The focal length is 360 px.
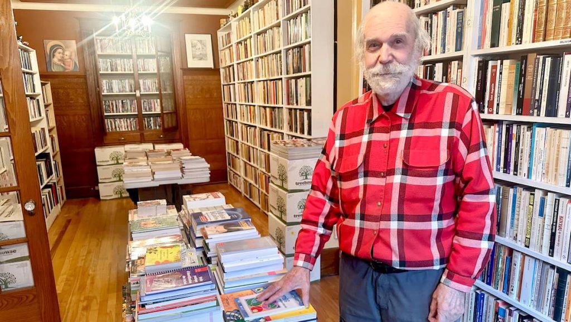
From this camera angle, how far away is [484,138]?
1008 millimetres

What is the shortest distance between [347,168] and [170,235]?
1.20m

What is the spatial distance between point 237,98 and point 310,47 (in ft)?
7.79

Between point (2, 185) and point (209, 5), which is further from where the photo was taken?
point (209, 5)

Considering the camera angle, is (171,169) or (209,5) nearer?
(171,169)

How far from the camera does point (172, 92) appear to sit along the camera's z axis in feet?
18.5

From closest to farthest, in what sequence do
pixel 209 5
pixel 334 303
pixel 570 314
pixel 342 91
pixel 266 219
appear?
pixel 570 314, pixel 334 303, pixel 342 91, pixel 266 219, pixel 209 5

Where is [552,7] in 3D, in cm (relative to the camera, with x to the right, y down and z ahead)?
(99, -57, 134)

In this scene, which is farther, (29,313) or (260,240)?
(29,313)

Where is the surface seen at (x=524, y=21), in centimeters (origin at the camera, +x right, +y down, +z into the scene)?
(96, -56, 145)

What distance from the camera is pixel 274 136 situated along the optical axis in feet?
13.7

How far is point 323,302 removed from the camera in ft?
8.21

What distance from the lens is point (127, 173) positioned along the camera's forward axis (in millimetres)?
3082

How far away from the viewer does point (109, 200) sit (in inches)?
208

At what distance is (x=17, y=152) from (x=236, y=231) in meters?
1.27

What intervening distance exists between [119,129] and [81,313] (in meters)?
3.63

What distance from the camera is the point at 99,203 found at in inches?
201

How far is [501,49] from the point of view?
1523 mm

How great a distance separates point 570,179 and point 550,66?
0.43m

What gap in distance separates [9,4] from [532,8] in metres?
2.43

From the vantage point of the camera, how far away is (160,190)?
3.22 metres

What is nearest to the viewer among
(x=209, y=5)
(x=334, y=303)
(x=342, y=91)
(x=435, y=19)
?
(x=435, y=19)

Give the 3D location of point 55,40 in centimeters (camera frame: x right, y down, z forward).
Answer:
(-323, -169, 507)
